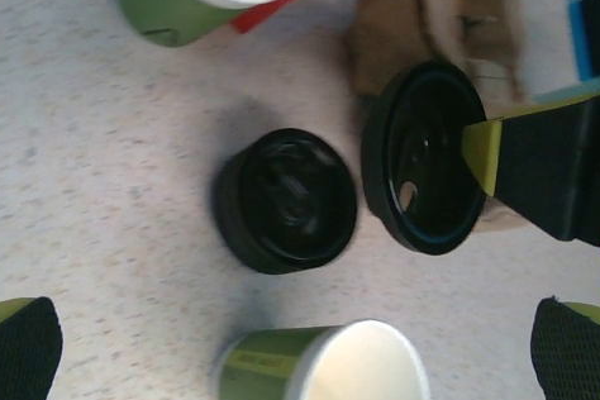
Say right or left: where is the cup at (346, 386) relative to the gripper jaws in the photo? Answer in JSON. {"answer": "right"}
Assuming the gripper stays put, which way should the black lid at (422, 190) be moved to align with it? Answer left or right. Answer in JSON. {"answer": "left"}
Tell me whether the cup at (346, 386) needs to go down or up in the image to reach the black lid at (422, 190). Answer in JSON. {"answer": "up"}
